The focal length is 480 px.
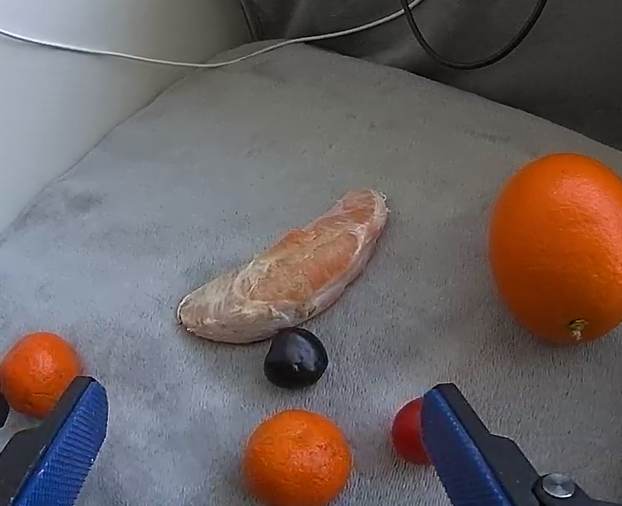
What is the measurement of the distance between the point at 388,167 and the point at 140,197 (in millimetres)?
145

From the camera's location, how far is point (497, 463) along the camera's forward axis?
8.1 centimetres

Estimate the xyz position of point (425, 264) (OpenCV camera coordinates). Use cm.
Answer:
(5.1, 0.5, 20.6)

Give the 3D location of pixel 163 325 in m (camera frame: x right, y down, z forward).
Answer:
(-0.068, 0.034, 0.210)

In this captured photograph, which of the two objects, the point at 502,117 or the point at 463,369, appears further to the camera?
the point at 502,117

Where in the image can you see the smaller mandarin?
(297, 458)

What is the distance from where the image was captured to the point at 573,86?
0.784ft

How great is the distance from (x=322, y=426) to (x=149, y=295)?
116 mm

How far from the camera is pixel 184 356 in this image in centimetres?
19.9

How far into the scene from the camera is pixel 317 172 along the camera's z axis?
25.3 cm

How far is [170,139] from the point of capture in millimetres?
301

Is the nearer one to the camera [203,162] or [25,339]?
[25,339]

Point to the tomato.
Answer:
(408, 431)

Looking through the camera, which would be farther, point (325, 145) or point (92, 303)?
point (325, 145)

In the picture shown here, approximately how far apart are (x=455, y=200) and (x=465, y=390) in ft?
0.31

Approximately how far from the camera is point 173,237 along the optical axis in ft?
0.80

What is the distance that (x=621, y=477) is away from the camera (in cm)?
13.0

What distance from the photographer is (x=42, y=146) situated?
293 mm

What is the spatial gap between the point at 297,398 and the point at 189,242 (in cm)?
10.4
